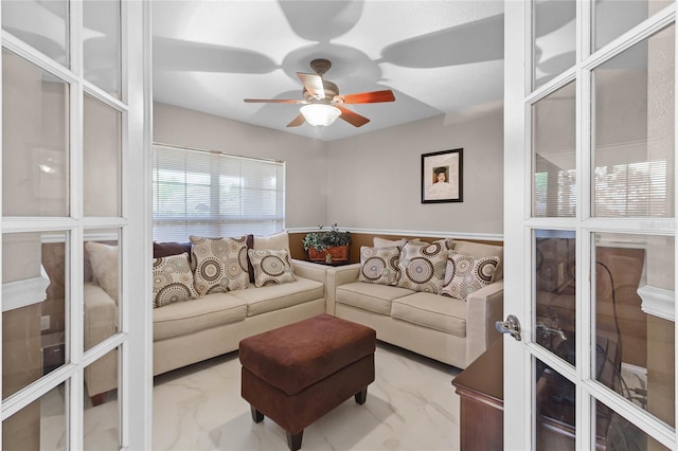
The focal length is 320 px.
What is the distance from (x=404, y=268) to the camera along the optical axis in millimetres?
3328

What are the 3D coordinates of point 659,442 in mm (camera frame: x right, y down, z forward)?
(533, 360, 535)

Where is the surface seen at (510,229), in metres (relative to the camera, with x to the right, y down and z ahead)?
(0.51, 0.01, 0.96)

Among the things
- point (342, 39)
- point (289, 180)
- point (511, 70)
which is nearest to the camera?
point (511, 70)

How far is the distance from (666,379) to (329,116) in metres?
2.35

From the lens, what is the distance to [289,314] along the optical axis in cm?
314

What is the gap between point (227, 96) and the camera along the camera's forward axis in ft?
10.2

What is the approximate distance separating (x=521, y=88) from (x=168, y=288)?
276 cm

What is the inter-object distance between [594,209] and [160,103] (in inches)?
145

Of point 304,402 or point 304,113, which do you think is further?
point 304,113

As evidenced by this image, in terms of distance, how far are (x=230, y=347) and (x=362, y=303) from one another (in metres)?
1.25

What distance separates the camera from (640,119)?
584 mm

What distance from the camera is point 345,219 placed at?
4.71 metres

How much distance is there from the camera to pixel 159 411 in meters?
2.03

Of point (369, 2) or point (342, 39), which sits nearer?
point (369, 2)

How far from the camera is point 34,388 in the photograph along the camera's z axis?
585mm

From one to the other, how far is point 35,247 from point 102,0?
59 centimetres

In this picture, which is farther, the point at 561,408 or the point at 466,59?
the point at 466,59

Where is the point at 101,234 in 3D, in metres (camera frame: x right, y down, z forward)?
(-0.57, 0.02, 0.78)

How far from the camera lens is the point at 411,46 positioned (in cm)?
218

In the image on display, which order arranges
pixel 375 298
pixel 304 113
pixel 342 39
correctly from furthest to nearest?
pixel 375 298
pixel 304 113
pixel 342 39

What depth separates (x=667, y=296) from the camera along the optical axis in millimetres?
527

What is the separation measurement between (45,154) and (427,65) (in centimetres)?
245
